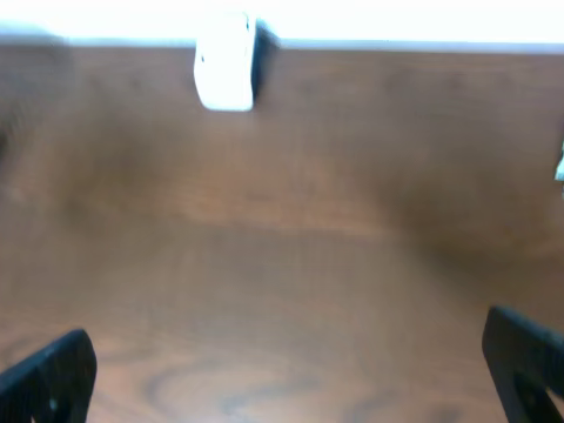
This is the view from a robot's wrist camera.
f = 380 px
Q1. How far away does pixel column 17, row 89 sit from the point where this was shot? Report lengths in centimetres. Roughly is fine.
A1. Around 70 centimetres.

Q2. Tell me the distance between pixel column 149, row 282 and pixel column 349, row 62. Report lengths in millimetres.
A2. Around 466 millimetres.

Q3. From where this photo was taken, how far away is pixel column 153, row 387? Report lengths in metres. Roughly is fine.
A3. Around 0.45 metres.

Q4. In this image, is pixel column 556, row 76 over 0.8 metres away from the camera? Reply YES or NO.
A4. NO.

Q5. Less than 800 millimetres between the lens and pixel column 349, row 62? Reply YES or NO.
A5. YES.

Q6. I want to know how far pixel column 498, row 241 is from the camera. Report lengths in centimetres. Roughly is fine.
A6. Around 48 centimetres.

